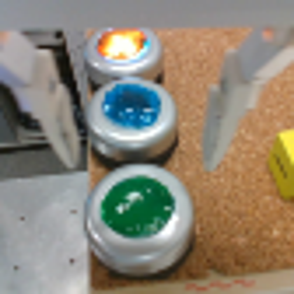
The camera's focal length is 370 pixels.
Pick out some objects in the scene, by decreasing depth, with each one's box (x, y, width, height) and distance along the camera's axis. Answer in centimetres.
silver tin with orange top: [84, 28, 80, 56], 30.6 cm
silver tin with blue top: [84, 28, 80, 56], 30.4 cm
silver tin with blue top: [84, 77, 94, 84], 25.8 cm
silver tin with green top: [84, 164, 108, 112], 21.1 cm

